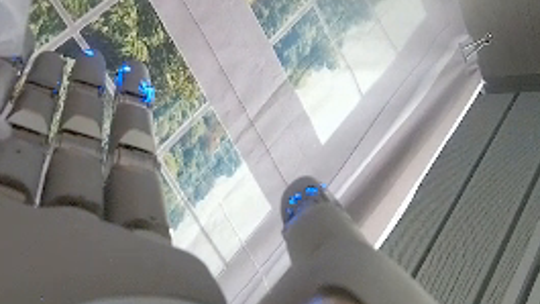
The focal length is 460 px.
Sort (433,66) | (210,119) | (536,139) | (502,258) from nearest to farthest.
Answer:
(210,119) < (433,66) < (502,258) < (536,139)

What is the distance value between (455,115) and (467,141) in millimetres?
1138

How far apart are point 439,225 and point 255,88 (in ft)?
4.35

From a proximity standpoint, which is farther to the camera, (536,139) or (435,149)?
(536,139)

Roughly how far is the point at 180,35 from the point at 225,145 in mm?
167

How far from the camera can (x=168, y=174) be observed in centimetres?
62.6

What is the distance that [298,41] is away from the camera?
0.79 meters

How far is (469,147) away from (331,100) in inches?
57.14

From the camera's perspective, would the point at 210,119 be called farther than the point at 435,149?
No

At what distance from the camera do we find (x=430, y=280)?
1701 millimetres

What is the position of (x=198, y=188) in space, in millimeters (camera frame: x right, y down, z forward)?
(-107, 48, 662)

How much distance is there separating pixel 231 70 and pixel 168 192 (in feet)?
0.65

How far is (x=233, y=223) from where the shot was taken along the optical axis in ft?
2.32

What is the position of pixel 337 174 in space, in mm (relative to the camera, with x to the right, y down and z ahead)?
(105, 32, 862)

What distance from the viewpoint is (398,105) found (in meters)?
0.97

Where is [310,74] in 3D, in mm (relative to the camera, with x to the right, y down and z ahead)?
(61, -124, 811)

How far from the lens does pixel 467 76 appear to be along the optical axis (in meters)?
1.13

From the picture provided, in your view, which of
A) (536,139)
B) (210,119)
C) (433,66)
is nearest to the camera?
(210,119)

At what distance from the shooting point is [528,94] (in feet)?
7.43

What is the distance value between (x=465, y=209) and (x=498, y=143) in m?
0.36

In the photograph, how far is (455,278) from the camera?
1.69 metres

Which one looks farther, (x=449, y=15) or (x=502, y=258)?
(x=502, y=258)

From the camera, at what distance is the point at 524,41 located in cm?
221.1
